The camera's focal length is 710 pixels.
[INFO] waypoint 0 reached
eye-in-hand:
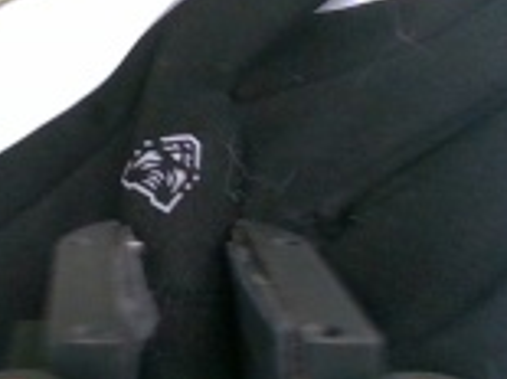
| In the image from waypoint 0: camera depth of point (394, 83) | 5.6 inches |
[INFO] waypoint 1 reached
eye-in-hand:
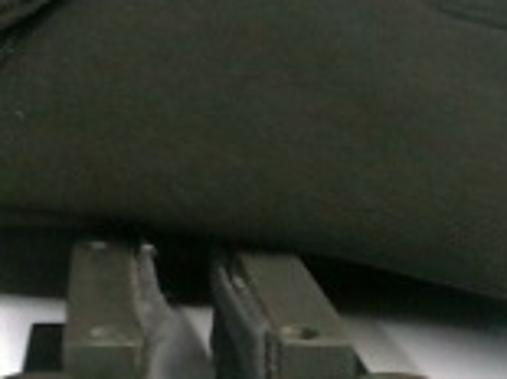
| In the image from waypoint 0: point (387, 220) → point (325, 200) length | 0.5 inches |
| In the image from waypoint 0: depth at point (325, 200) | 4.9 inches |
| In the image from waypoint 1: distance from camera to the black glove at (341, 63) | 4.2 inches |
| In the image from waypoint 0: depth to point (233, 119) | 5.1 inches |
